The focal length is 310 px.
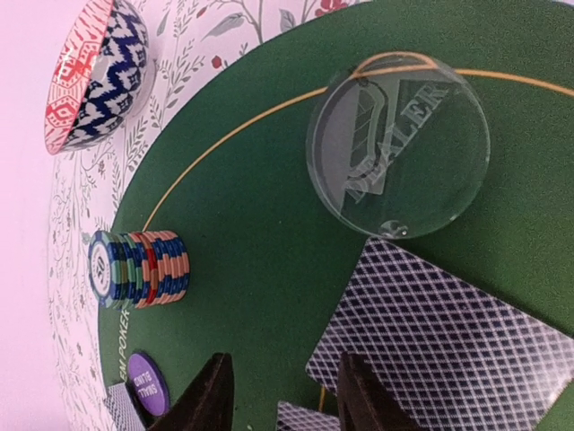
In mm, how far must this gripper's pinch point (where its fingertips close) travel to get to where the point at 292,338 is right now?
20

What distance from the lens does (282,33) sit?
0.122 metres

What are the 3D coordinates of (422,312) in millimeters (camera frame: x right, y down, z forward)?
(43, 31, 85)

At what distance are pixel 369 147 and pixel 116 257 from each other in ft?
0.387

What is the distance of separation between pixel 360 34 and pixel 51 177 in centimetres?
41.3

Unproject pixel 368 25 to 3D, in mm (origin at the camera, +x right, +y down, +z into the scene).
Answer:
(32, -72, 101)

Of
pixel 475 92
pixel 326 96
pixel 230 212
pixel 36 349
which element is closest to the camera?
pixel 475 92

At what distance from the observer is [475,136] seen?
0.077m

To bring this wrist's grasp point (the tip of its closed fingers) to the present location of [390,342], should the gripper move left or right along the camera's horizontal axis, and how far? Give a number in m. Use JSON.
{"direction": "right", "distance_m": 0.035}

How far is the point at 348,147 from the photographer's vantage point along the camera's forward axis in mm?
98

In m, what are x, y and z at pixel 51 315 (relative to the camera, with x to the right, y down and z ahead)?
(-0.342, 0.152, 0.341)

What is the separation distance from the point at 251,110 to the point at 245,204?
0.042 metres

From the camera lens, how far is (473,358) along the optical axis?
76 millimetres

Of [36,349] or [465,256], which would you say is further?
[36,349]

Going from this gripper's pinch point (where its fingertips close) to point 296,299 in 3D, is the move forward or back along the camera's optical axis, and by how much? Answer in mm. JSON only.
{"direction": "forward", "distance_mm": 20}

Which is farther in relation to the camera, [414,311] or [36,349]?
[36,349]

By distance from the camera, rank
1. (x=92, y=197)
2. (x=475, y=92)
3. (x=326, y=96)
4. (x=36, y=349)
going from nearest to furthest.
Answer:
(x=475, y=92)
(x=326, y=96)
(x=92, y=197)
(x=36, y=349)

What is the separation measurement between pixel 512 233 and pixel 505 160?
2.2 centimetres

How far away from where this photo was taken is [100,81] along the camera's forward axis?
0.421 ft

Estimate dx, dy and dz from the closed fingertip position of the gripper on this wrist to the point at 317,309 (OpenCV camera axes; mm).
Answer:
(12, -16, 15)

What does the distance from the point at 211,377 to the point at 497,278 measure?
8.8cm

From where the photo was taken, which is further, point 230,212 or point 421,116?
point 230,212

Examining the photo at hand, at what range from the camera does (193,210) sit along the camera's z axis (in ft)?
0.488

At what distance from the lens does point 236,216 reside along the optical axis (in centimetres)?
13.2

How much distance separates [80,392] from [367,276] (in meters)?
0.410

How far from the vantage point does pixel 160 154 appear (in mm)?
168

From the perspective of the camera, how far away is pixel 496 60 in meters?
0.075
